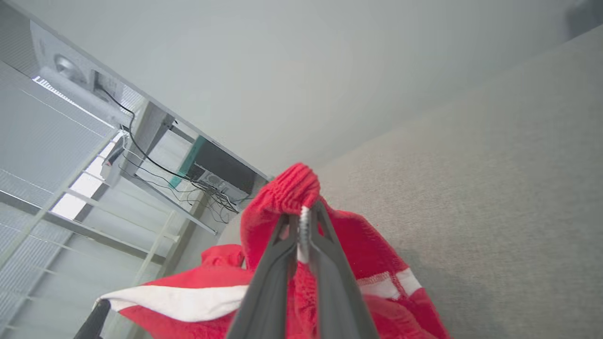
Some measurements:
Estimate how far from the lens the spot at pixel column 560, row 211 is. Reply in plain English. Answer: The distance from the camera to the spot at pixel column 560, row 211 is 16.1cm.
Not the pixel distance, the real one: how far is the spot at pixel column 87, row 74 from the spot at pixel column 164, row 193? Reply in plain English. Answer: The vector from the spot at pixel column 87, row 74 to the spot at pixel column 164, row 193 has a length of 76.4cm.
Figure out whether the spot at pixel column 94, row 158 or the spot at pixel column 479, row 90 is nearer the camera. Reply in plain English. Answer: Of the spot at pixel column 479, row 90 and the spot at pixel column 94, row 158, the camera is closer to the spot at pixel column 479, row 90.
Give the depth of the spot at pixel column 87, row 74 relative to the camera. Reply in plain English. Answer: From the lens, the spot at pixel column 87, row 74 is about 83.5cm away.
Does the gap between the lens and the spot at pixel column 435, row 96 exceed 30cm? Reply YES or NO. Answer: YES
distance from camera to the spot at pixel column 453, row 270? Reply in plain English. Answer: The depth of the spot at pixel column 453, row 270 is 19.2cm.
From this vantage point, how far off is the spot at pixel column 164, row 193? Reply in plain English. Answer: The camera is separated from the spot at pixel column 164, row 193 by 144.0cm.
